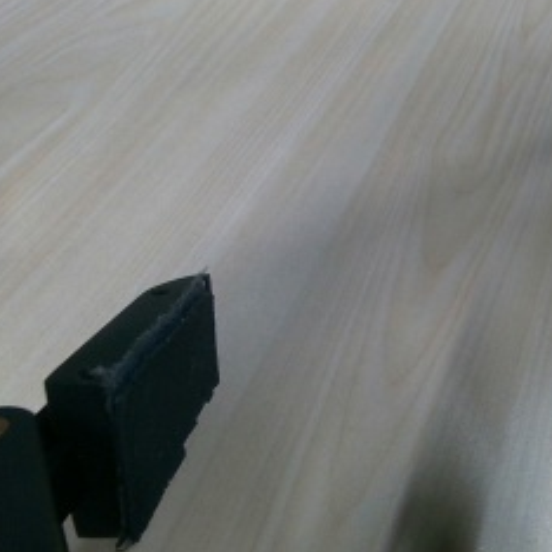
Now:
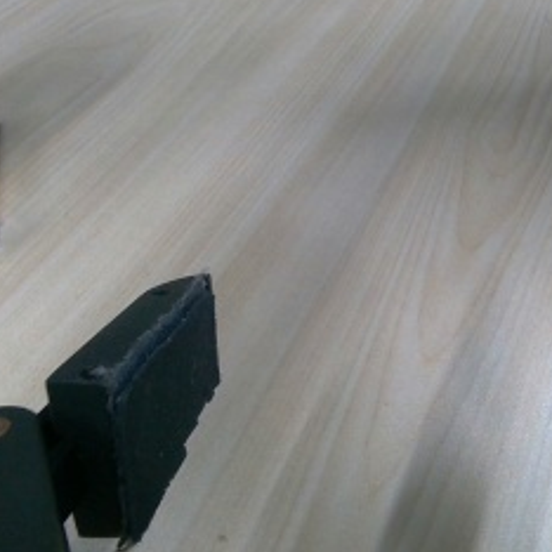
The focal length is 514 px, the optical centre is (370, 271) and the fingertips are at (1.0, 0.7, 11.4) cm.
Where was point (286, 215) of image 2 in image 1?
[252, 241]
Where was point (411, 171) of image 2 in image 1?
[377, 191]
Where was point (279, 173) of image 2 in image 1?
[245, 199]
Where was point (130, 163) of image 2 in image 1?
[96, 195]
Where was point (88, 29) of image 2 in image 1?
[54, 61]
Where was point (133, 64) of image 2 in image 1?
[99, 94]
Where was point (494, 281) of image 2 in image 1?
[459, 301]
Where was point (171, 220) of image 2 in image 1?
[136, 251]
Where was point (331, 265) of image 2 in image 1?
[296, 290]
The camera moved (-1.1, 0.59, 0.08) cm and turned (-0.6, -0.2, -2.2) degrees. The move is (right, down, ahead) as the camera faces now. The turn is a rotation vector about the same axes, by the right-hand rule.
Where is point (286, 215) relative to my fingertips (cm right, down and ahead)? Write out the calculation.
Match in image 1: (252, 241)
Lens distortion: small
Corrected for the turn = (252, 241) rotated by (0.6, 0.2, 2.2) degrees = (255, 231)
Disparity in x = 255 - 286 = -31 px
Pixels from centre = 255 - 370 = -115 px
Depth = (focal length * move right - pixels from centre * move ahead) / disparity = (514 * (-1.1) - (-115) * 0.08) / (-31) = (-565.4 - (-9.2)) / (-31) = -556.2 / (-31) = 17.9 cm
Right of the camera = (x - centre x) * depth / focal length = (286 - 370) * 17.9 / 514 = -2.9 cm
Down from the camera = (y - centre y) * depth / focal length = (215 - 271) * 17.9 / 514 = -2.0 cm
From the fingertips = (right, down, depth) - fingertips = (-2.9, -2.0, 17.9) - (1.0, 0.7, 11.4) = (-3.9, -2.7, 6.5) cm
Between the fingers? no
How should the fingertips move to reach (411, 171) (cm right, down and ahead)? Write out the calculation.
Match in image 1: (377, 191)
Lens distortion: small
Corrected for the turn = (377, 191) rotated by (0.6, 0.2, 2.2) degrees = (382, 186)
Disparity in x = 382 - 411 = -29 px
Pixels from centre = 382 - 370 = 12 px
Depth = (focal length * move right - pixels from centre * move ahead) / disparity = (514 * (-1.1) - 12 * 0.08) / (-29) = (-565.4 - 0.96) / (-29) = -566.36 / (-29) = 19.5 cm
Right of the camera = (x - centre x) * depth / focal length = (411 - 370) * 19.5 / 514 = 1.6 cm
Down from the camera = (y - centre y) * depth / focal length = (171 - 271) * 19.5 / 514 = -3.8 cm
From the fingertips = (right, down, depth) - fingertips = (1.6, -3.8, 19.5) - (1.0, 0.7, 11.4) = (0.6, -4.5, 8.1) cm
Between the fingers? no
